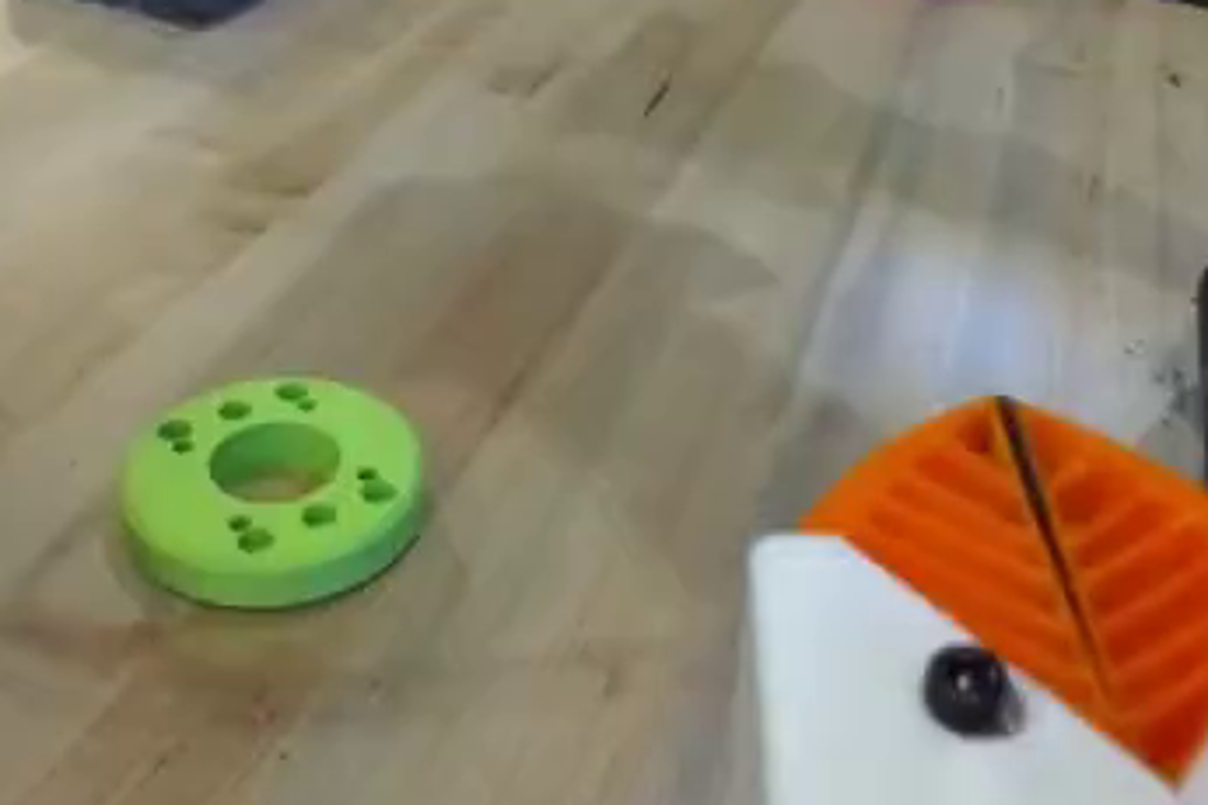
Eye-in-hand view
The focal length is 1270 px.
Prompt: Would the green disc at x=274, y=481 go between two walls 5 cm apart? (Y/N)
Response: N

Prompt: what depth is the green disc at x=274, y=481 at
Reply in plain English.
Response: Looking through the camera, the green disc at x=274, y=481 is about 40.1 cm away.

